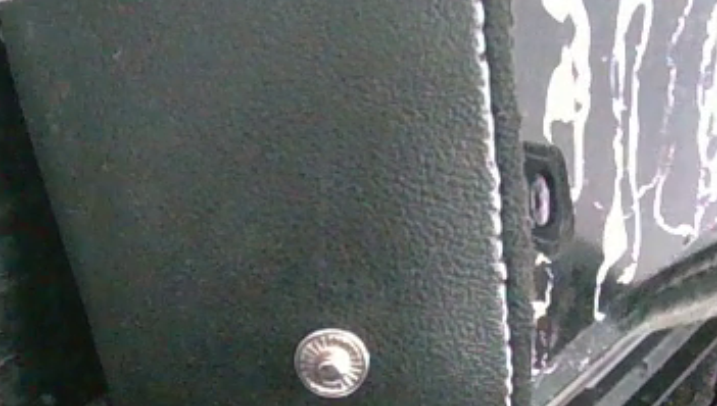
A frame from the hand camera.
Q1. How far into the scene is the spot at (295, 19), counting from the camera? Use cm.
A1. 10.4 cm.

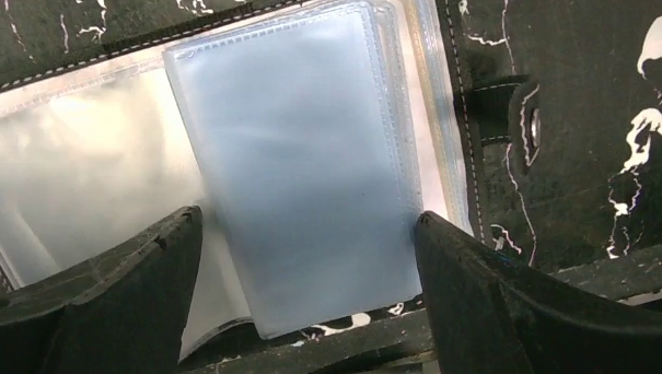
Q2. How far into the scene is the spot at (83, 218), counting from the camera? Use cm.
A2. 13.6 cm.

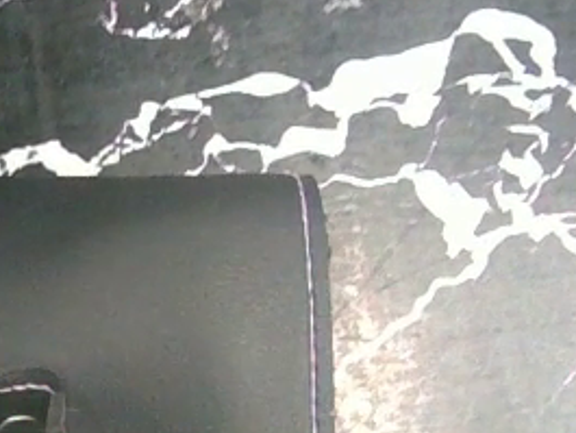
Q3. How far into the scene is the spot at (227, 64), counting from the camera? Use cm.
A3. 22.0 cm.

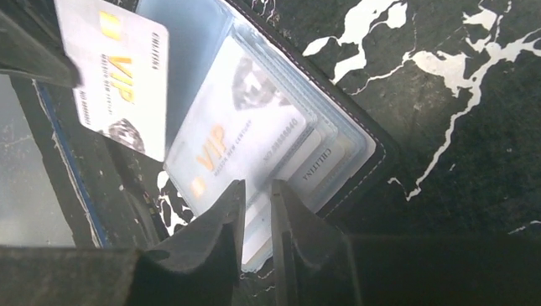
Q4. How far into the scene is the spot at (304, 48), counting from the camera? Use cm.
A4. 14.5 cm.

